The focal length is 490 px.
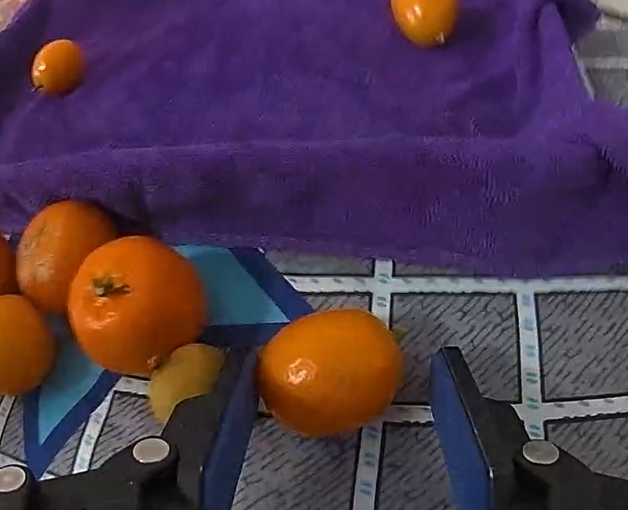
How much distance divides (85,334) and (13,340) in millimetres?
35

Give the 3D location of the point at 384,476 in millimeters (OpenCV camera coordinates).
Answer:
(17, 56, 112)

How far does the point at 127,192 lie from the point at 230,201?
0.04 m

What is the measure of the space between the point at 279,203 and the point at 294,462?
73 millimetres

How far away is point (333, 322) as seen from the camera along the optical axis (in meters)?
0.11

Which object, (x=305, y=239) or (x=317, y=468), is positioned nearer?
(x=317, y=468)

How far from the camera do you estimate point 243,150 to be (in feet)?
0.45

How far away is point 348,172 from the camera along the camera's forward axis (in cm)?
13.0

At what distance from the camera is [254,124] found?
191 mm

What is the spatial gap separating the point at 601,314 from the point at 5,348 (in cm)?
18.2

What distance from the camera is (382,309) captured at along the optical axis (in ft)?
0.46

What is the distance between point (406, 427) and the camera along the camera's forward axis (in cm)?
11.9

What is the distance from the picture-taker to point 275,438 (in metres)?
0.12

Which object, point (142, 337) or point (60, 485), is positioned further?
point (142, 337)

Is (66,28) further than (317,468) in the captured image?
Yes

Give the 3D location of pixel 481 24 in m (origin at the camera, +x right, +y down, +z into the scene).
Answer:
(0.080, -0.111, 0.207)

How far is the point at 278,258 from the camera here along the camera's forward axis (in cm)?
15.6

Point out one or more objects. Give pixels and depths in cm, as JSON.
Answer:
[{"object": "purple towel", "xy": [301, 124], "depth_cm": 18.5}]
